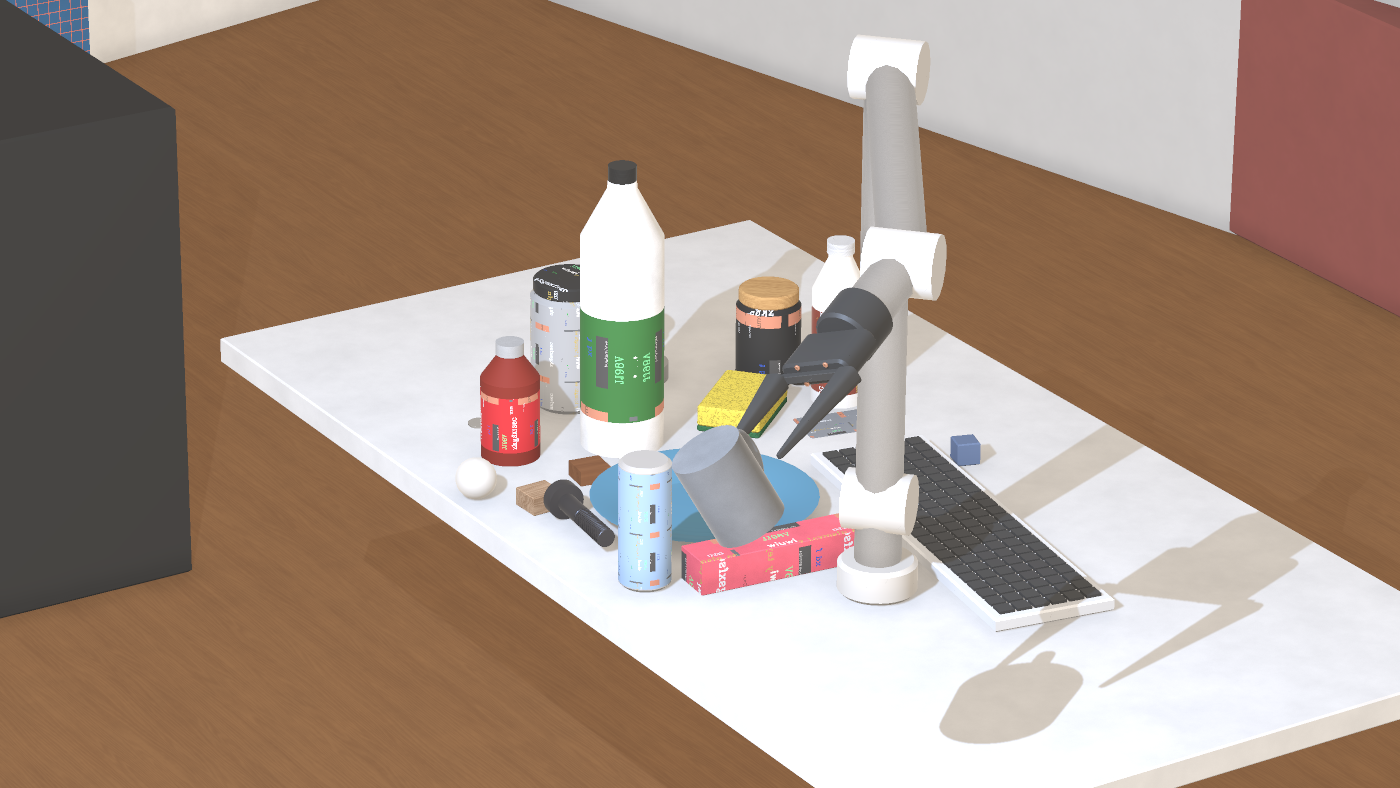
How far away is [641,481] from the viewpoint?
4945mm

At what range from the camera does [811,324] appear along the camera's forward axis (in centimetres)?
541.6

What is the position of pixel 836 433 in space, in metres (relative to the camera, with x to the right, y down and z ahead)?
(0.145, 0.042, 5.358)

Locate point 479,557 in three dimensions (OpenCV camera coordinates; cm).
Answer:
(-30.4, 22.6, 698.3)

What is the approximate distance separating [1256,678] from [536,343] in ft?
3.124

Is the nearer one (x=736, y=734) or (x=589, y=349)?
(x=589, y=349)

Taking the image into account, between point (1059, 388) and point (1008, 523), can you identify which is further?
point (1059, 388)

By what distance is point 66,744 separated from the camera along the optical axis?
6.457 metres

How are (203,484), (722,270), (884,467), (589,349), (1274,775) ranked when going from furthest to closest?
(203,484)
(1274,775)
(722,270)
(589,349)
(884,467)

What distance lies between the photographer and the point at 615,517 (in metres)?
5.121

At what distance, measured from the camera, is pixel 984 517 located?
5126mm

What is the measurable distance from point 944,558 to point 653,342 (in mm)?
427

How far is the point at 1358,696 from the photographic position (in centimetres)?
479.8

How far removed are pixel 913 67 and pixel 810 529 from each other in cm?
53.9

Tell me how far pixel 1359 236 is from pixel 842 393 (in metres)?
3.527

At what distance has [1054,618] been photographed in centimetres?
494.0

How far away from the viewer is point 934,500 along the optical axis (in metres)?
5.169
